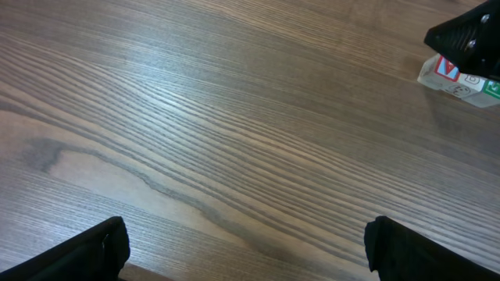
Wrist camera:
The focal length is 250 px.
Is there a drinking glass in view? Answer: No, there isn't one.
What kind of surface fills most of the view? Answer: It is a brown surface with a visible wood grain.
I want to know the distance between the gripper fingertips and the spot @ <448, 70>. Answer in a sentence. Answer: The spot @ <448, 70> is located 33 centimeters from the end effector's fingertips.
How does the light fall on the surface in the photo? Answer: Soft light leaves a pale sheen on the left part of the surface.
